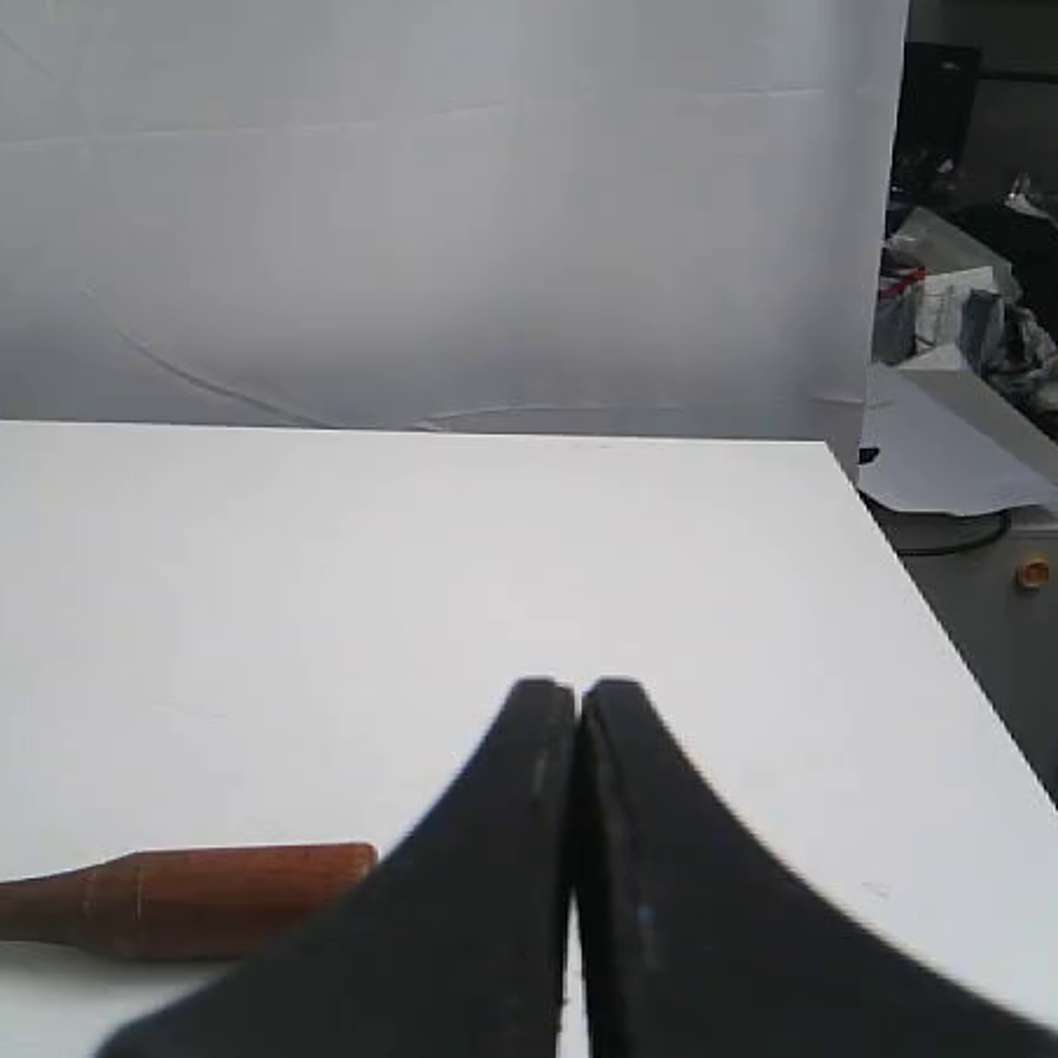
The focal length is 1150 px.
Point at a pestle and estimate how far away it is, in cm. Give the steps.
Location: (122, 900)
Opposite edges: (117, 859), (121, 957)
Size in pixels = sqrt((121 - 117)^2 + (957 - 859)^2) = 98 px
Actual size ≈ 2.8 cm
Depth = focal length * actual size / size in pixels = 1150 * 2.8 / 98 = 32.9 cm
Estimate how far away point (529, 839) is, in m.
0.09
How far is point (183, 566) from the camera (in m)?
0.56
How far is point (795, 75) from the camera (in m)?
0.73
